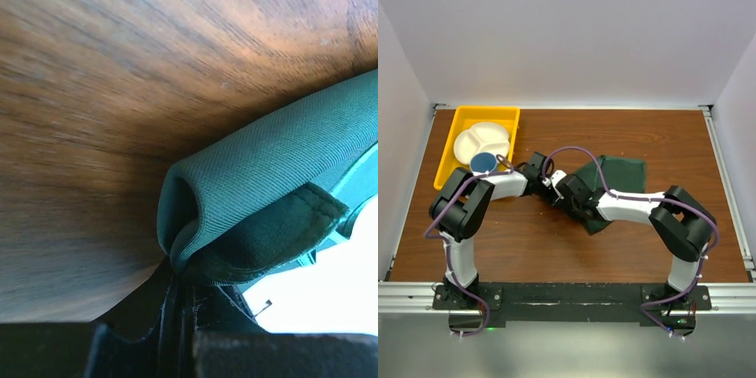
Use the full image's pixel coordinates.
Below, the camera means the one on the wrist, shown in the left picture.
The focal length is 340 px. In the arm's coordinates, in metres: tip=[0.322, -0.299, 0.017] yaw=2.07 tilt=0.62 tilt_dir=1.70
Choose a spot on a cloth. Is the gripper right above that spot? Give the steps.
Cloth: at (286, 180)
Going straight down, the gripper lands at: (179, 246)
Gap right in the image ~ 0.021 m
Gap up in the image ~ 0.067 m
Image right, in the arm's axes = (cos(yaw), sin(yaw)) = (cos(2.07), sin(2.07)) = (-0.479, 0.878)
Image up, in the arm's axes = (-sin(yaw), cos(yaw)) = (-0.878, -0.479)
Move = gap right * image right + gap up * image up = 0.021 * (-0.479, 0.878) + 0.067 * (-0.878, -0.479) = (-0.069, -0.014) m
New position = tip + move = (0.322, -0.299) + (-0.069, -0.014) = (0.253, -0.313) m
Length of the move = sqrt((-0.069)**2 + (-0.014)**2) = 0.070 m
Lined up (within 0.02 m)? 0.070 >= 0.02, so no
